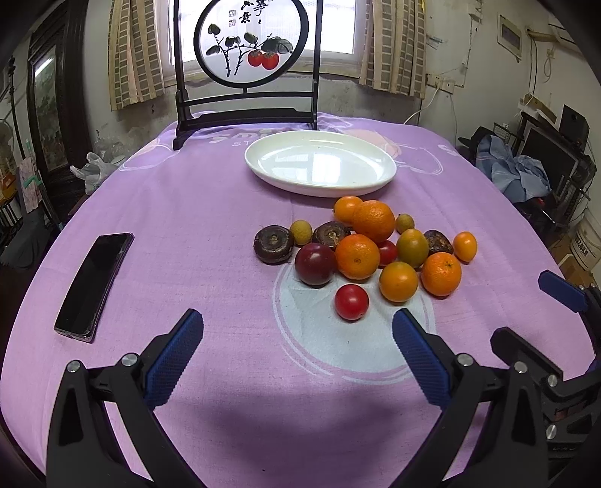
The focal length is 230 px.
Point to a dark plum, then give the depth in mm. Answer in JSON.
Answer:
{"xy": [314, 263], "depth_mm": 202}

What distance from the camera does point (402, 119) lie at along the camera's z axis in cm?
104.2

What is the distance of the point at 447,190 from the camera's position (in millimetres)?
359

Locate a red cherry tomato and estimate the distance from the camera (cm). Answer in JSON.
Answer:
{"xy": [351, 302], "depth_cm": 18.2}

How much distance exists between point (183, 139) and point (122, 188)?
0.782 ft

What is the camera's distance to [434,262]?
0.656 ft

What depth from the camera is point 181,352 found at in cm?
8.3

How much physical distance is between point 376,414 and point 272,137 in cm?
46.4

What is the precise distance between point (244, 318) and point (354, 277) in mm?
108

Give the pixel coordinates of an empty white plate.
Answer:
(285,178)

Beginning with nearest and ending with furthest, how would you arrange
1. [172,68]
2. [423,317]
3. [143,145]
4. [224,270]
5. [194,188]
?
1. [423,317]
2. [224,270]
3. [194,188]
4. [172,68]
5. [143,145]

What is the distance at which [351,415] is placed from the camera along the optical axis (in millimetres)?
133

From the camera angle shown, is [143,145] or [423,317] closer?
[423,317]

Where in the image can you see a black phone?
(94, 282)

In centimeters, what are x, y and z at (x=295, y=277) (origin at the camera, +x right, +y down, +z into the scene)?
(-0.2, 3.0, 22.4)

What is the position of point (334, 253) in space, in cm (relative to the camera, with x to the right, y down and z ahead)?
(3.6, 0.6, 22.0)

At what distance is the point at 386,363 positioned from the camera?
16.2 cm

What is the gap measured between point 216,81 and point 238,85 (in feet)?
0.222

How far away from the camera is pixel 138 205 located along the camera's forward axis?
30.1cm

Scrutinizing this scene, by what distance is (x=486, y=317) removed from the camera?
18.4 centimetres

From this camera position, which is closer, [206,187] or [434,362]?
[434,362]

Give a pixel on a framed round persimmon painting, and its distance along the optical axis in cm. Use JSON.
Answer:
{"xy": [246, 67], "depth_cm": 41.8}
